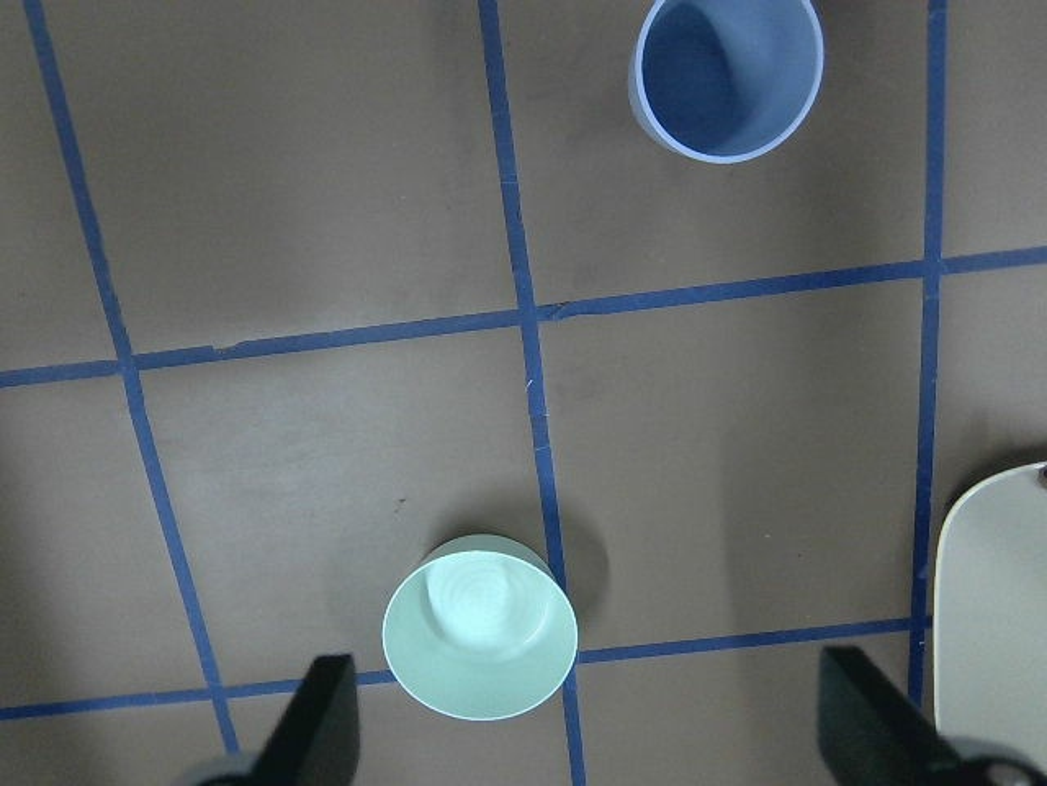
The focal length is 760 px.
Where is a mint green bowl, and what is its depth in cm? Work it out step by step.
Pixel: (481, 626)
Opposite edges: (417, 568), (547, 699)
Size in the image = √((547 - 417)² + (699 - 568)²) = 185 px
Actual size ≈ 11.6 cm
Distance = focal length × actual size / size in the image = 760 × 11.6 / 185 = 47.7 cm
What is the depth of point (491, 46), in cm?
40.4
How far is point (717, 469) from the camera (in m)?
0.474
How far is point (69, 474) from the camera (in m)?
0.479
